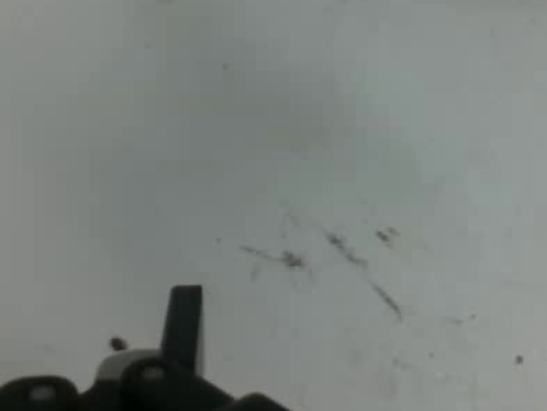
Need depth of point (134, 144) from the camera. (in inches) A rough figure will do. Looks like 15 in.
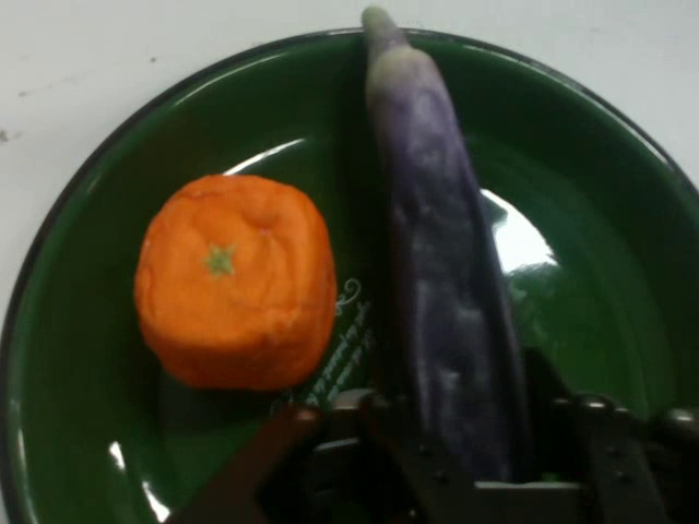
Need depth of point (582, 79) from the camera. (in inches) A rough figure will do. Looks like 11 in.
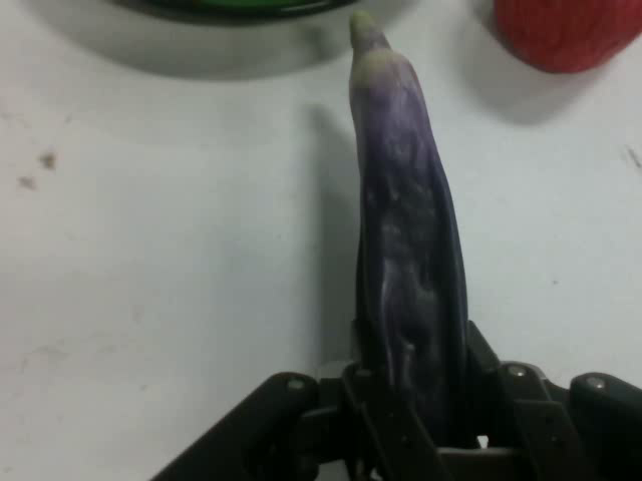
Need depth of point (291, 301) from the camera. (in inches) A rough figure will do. Looks like 9 in.
